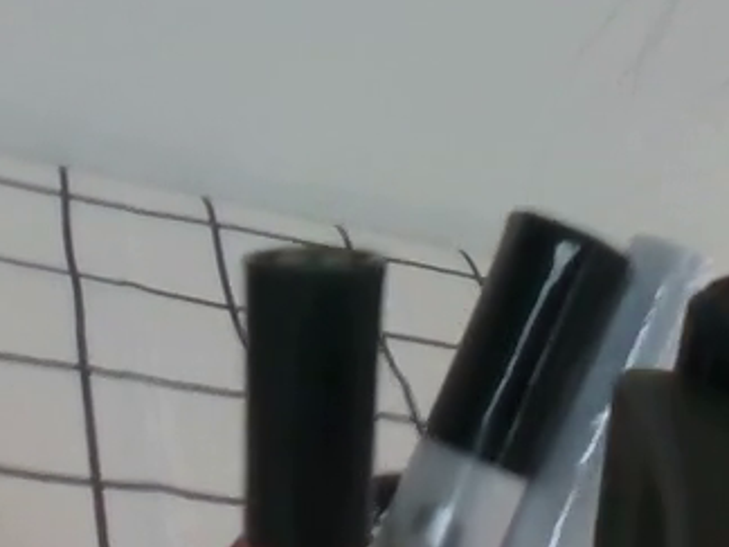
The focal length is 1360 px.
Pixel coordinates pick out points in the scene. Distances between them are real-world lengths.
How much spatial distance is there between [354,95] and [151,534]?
0.587ft

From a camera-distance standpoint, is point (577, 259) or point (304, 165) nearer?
point (577, 259)

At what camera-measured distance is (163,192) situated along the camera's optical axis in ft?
1.428

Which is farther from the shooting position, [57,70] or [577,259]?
[57,70]

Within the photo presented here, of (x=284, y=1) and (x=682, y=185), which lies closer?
(x=284, y=1)

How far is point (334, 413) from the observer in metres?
0.148

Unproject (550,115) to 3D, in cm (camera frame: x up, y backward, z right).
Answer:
(5.3, -46.2, 6.2)

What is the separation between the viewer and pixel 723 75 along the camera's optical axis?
1.540 ft

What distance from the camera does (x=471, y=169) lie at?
467mm

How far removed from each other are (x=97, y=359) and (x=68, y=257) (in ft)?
0.148

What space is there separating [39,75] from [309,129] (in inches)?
3.52

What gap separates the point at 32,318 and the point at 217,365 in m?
0.052

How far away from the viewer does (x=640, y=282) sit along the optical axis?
179 millimetres

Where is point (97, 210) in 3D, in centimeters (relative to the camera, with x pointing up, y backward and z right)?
(1.9, -41.2, -8.2)

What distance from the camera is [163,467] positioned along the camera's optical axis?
0.329 metres

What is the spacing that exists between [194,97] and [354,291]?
28.7 cm

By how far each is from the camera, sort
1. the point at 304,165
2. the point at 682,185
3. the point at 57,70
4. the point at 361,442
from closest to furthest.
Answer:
the point at 361,442 < the point at 57,70 < the point at 304,165 < the point at 682,185

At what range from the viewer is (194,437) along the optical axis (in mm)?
342

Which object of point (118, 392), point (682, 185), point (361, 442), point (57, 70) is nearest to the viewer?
point (361, 442)

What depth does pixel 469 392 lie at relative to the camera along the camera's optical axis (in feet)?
0.574

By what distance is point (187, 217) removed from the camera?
42.9 centimetres

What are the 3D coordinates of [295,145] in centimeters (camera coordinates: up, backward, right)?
(4.2, -44.3, -2.2)

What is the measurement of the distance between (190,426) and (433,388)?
8.5cm
